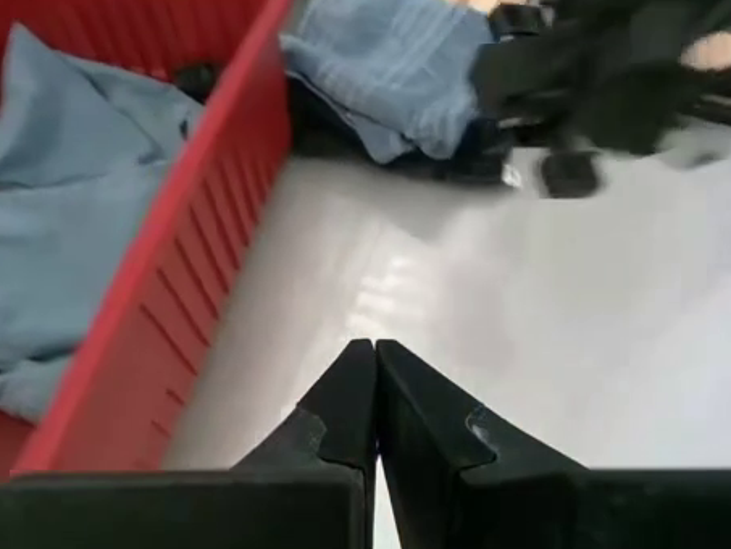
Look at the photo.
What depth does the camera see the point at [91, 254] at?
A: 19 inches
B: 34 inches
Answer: A
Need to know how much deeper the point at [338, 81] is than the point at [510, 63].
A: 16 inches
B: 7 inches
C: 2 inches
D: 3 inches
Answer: B
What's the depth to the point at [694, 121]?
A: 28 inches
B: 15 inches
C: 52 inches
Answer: A
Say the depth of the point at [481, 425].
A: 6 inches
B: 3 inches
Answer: B
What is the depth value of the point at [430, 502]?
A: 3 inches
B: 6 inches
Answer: A
